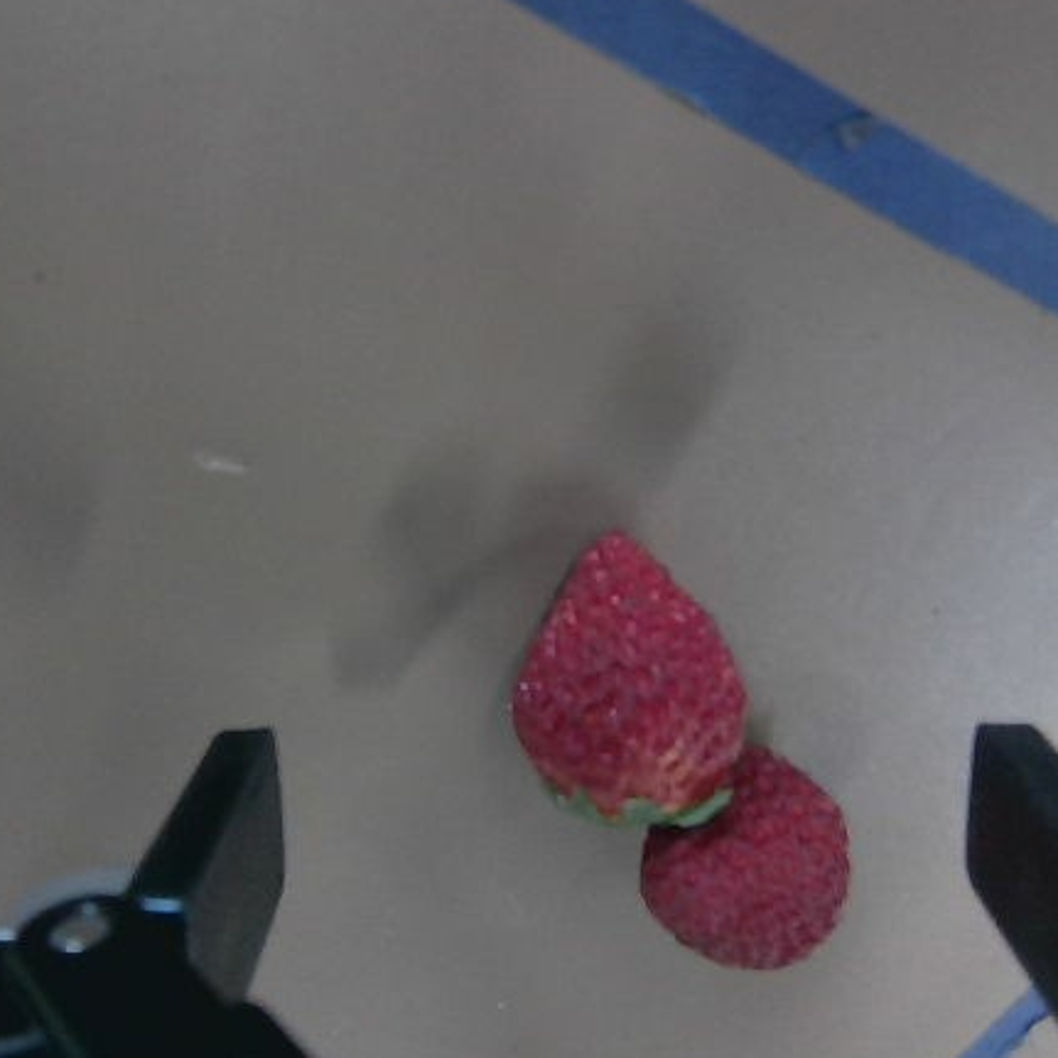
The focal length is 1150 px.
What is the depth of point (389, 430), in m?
0.150
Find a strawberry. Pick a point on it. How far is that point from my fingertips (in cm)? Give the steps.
Where the fingertips would meet: pixel (620, 756), depth ≈ 15.9 cm
Strawberry: pixel (629, 700), depth ≈ 14.7 cm
Ahead = object depth − fingertip depth = 14.7 − 15.9 = -1.2 cm
Right of the fingertips ≈ 0.0 cm
Down from the fingertips ≈ -1.0 cm
Distance = √(ahead² + right² + down²) = √((-1.2)² + 0.0² + (-1.0)²) = 1.6 cm
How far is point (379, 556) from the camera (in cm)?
16.0
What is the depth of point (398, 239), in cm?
13.8
